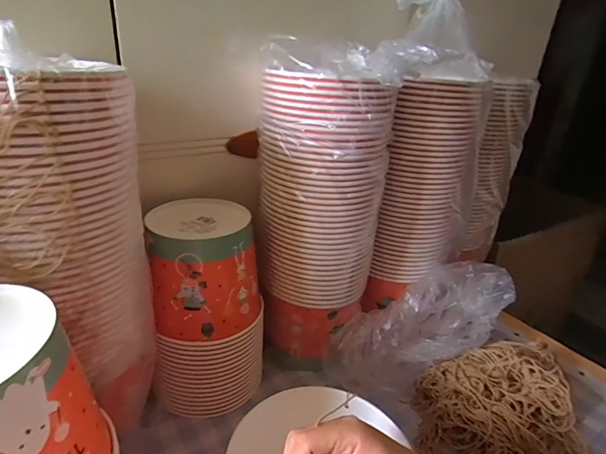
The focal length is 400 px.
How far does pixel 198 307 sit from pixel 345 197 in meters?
0.223

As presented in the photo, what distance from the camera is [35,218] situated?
30.5cm

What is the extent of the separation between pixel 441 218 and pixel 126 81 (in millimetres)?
470

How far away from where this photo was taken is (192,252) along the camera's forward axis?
46.4cm

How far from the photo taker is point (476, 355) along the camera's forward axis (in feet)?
1.912

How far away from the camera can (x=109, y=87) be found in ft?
1.085

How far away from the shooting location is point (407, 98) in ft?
1.766

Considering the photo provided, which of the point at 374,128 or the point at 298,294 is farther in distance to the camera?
the point at 298,294

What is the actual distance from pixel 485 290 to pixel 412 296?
101 mm

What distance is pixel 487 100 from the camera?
559 millimetres

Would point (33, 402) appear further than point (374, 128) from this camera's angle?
No

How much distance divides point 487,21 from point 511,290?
0.986 metres

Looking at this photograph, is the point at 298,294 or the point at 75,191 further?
the point at 298,294

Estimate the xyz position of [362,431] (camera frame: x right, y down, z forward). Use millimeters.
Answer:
(41, 142, 278)

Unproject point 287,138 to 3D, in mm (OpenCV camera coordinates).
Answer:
(-19, -104, 466)

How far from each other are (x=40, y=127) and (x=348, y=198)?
32.6cm

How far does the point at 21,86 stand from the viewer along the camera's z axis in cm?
27.8

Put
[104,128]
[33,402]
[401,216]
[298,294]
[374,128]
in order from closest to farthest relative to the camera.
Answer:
1. [33,402]
2. [104,128]
3. [374,128]
4. [298,294]
5. [401,216]

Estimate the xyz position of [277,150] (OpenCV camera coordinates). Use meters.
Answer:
(-0.031, -0.094, 0.485)

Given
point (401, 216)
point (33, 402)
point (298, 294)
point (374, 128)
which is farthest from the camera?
point (401, 216)

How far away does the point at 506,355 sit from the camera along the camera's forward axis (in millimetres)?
569

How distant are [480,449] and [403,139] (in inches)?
16.21

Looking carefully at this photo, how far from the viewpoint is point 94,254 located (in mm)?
360
